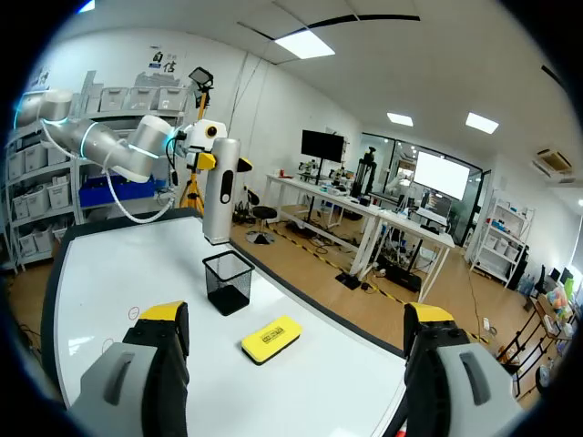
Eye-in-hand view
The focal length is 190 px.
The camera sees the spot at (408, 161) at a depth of 16 feet.
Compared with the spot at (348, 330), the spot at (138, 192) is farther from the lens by 3 feet.
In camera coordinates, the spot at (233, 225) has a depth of 9 feet.
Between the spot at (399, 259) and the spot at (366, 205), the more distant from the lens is the spot at (399, 259).
